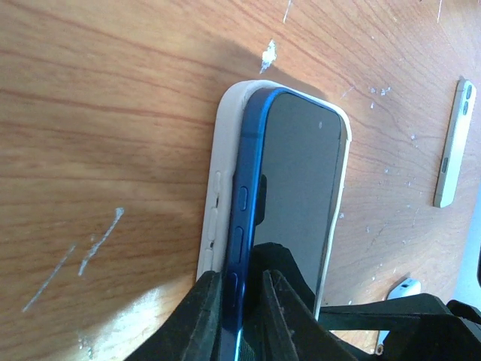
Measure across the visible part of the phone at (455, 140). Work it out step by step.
Real size ≈ 14.5 cm
Edge pixels: (442, 207), (468, 80)
Size in the image = √((468 − 442)² + (207 − 80)²) = 130 px
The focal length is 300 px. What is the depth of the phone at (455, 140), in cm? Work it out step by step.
Depth = focal length × real size ÷ size in the image = 300 × 14.5 ÷ 130 = 33.5 cm
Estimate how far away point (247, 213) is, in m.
0.093
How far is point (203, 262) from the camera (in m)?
0.102
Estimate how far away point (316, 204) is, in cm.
12.7
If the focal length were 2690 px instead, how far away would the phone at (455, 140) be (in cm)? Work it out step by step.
Depth = focal length × real size ÷ size in the image = 2690 × 14.5 ÷ 130 = 300.0 cm
